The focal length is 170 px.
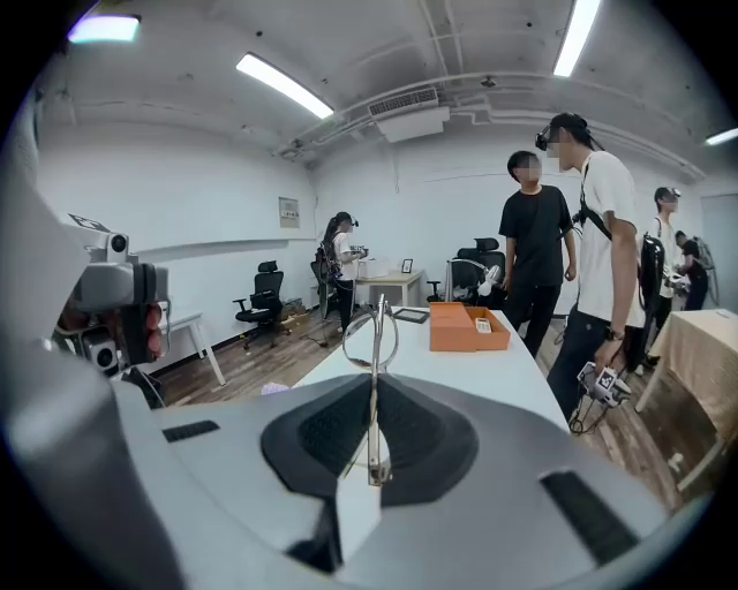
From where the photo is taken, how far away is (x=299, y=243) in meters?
3.185

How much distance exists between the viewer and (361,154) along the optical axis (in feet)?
8.924

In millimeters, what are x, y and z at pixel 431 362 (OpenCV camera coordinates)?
(158, 208, 444)

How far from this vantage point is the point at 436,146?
7.203 ft

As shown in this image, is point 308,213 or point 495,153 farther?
point 308,213

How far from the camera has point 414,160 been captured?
94.38 inches

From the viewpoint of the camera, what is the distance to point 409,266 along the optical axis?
2.439 meters

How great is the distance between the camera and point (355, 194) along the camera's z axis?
2.960 m

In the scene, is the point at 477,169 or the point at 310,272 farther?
the point at 310,272

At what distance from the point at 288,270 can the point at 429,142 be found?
330.9cm

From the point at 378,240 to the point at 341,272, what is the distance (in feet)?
4.199

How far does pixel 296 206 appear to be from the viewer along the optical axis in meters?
2.986

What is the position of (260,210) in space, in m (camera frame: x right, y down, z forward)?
(-1.848, -1.250, 2.317)

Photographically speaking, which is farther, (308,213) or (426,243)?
(308,213)

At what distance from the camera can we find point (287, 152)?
2384 mm

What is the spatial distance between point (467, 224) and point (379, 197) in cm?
152.1

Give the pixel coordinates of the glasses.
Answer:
(373, 333)

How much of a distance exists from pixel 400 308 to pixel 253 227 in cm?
264.7
